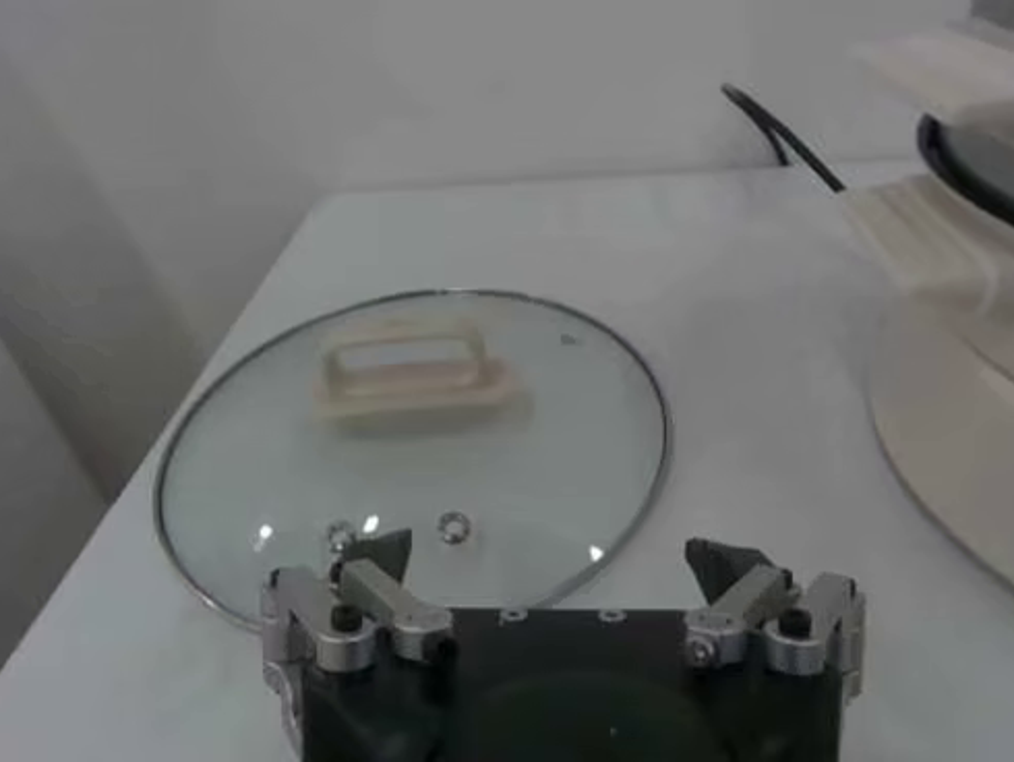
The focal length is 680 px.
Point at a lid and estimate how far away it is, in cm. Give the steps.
Pixel: (443, 413)
Edges: (160, 472), (670, 434)
Span in the image = sqrt((670 - 160)^2 + (472 - 434)^2) = 511 px
True span: about 27.5 cm
Depth = focal length * true span / span in the image = 680 * 27.5 / 511 = 36.6 cm
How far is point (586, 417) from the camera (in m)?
0.377
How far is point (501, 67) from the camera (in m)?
0.594
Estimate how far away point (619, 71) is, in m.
0.596
